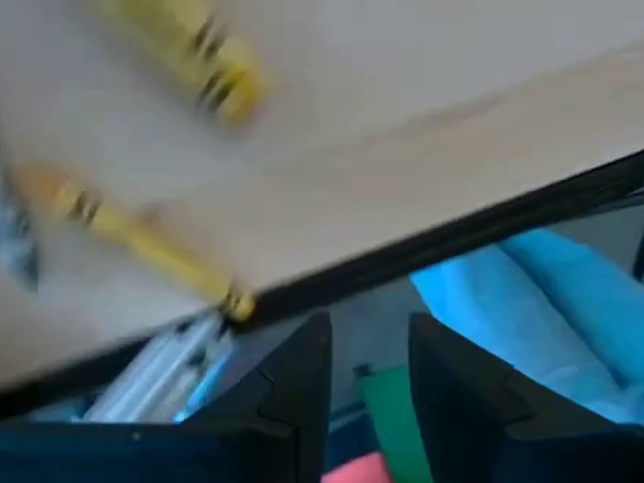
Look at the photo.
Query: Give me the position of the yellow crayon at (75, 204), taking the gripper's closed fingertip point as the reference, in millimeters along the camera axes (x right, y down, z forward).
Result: [-91, -35, 33]
